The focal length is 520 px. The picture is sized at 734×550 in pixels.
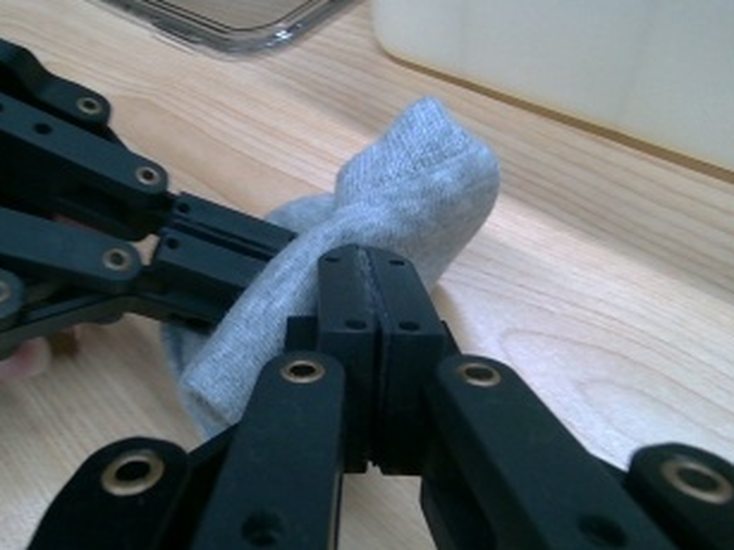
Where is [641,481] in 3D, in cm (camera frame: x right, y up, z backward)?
(2.9, -2.2, -5.8)

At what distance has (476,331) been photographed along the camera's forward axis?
0.460ft

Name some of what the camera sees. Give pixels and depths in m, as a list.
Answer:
- sock (410, 175): 0.094 m

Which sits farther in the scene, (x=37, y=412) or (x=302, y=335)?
(x=37, y=412)

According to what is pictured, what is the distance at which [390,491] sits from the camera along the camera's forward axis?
4.62 inches

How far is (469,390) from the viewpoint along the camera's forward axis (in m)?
0.067

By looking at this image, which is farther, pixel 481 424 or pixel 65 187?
pixel 65 187

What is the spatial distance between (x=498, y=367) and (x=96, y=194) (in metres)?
0.098

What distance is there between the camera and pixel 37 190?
112 mm

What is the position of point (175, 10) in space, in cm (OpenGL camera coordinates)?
(-10.1, 13.9, -26.3)

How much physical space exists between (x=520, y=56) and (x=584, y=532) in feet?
0.532

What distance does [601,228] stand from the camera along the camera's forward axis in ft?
0.517

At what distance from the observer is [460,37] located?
0.186m

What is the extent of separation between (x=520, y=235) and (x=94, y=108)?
0.121 m

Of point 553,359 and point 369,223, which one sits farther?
point 553,359

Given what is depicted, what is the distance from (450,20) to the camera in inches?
7.23

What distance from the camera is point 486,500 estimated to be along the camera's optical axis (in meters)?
0.056

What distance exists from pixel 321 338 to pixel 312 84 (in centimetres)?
16.8
